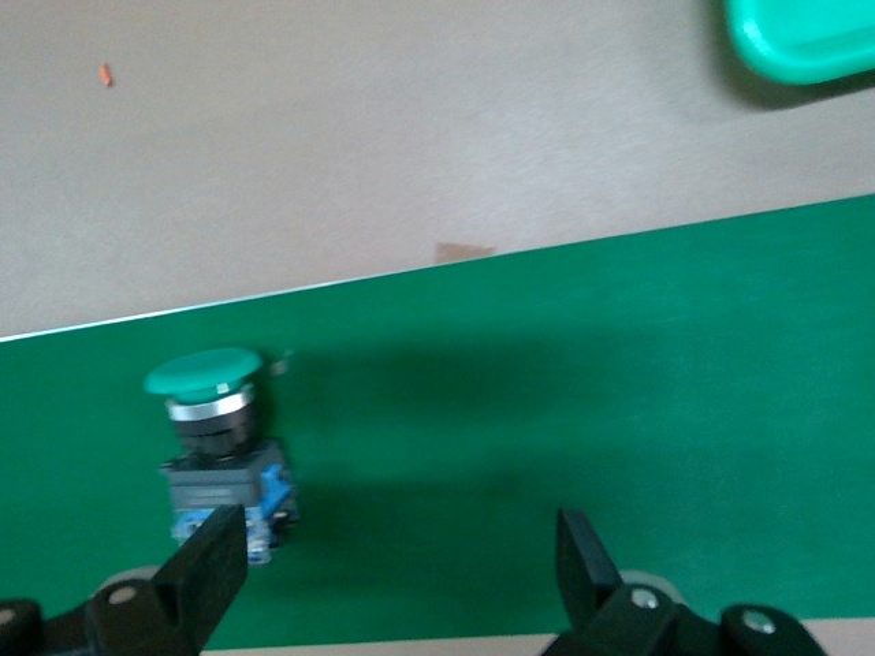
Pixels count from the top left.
In the picture, does the path from the green-capped button to the green tray located at x=797, y=41 go down or up?
=> Up.
For a robot that picked up the green-capped button, which way would it carry it to reach the green tray located at x=797, y=41, left or right in the frame?
=> Right.
